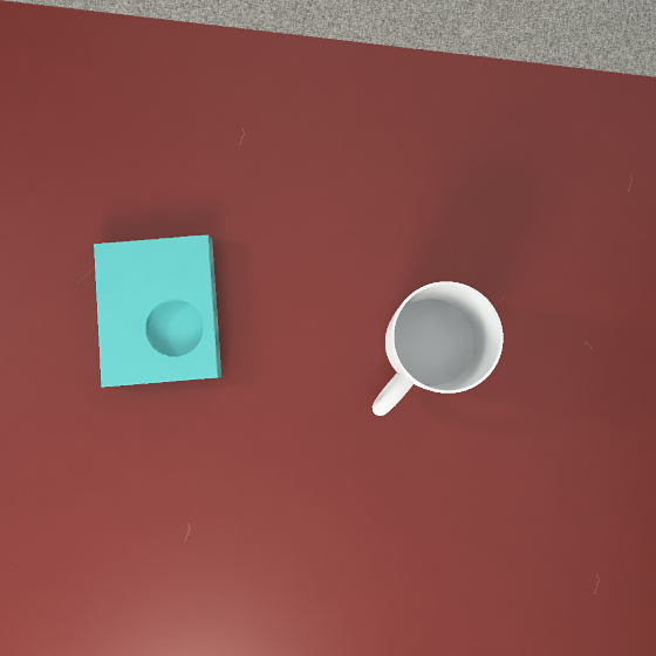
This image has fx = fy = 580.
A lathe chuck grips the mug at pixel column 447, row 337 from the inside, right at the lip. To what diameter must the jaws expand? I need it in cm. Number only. 7
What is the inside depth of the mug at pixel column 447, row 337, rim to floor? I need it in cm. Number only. 6
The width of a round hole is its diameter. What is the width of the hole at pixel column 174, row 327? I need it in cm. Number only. 4
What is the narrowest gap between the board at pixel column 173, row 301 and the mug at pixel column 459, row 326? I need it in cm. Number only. 11
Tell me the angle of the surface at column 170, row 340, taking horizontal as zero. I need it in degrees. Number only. 0
